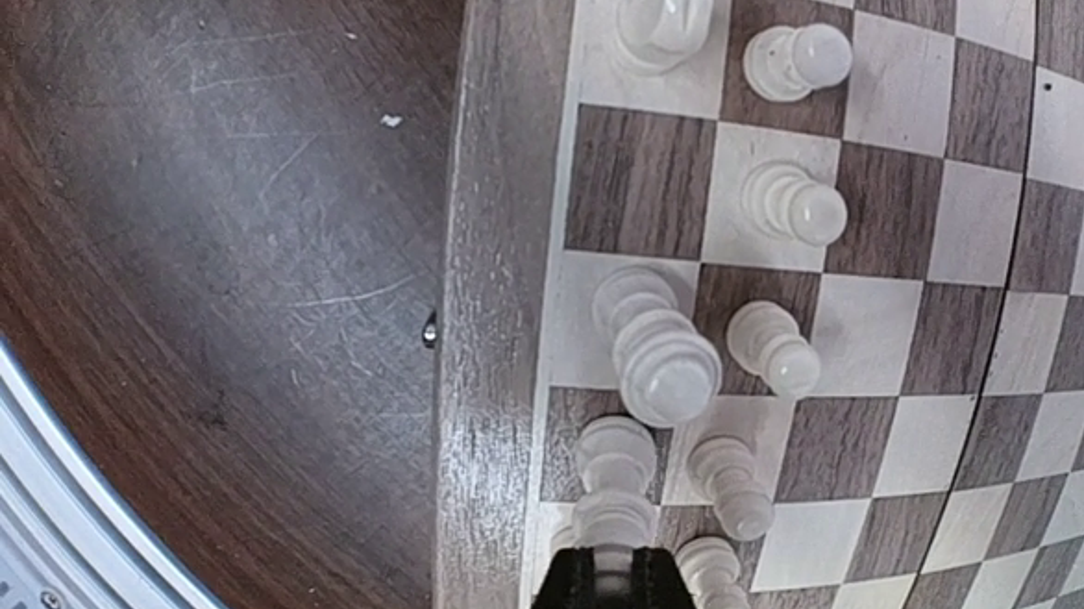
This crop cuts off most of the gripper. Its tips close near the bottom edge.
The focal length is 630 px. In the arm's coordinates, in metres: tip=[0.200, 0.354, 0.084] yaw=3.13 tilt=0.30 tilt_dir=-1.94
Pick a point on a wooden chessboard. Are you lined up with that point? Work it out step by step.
Wooden chessboard: pixel (975, 461)
Where the gripper would land: (611, 579)
Gap right in the picture: about 0.113 m
Gap up in the picture: about -0.020 m, after correcting for the viewing angle (in raw pixels, the point is above the landing spot)
Picture right, in the arm's axes = (cos(yaw), sin(yaw)) = (cos(3.13), sin(3.13)) = (-1.000, 0.012)
Picture up, in the arm's axes = (-sin(yaw), cos(yaw)) = (-0.012, -1.000)
Move = gap right * picture right + gap up * picture up = 0.113 * (-1.000, 0.012) + (-0.020) * (-0.012, -1.000) = (-0.113, 0.021) m
New position = tip + move = (0.200, 0.354) + (-0.113, 0.021) = (0.087, 0.375) m
Distance to move = sqrt((-0.113)^2 + 0.021^2) = 0.115 m
Lined up (within 0.02 m)? 0.115 >= 0.02, so no
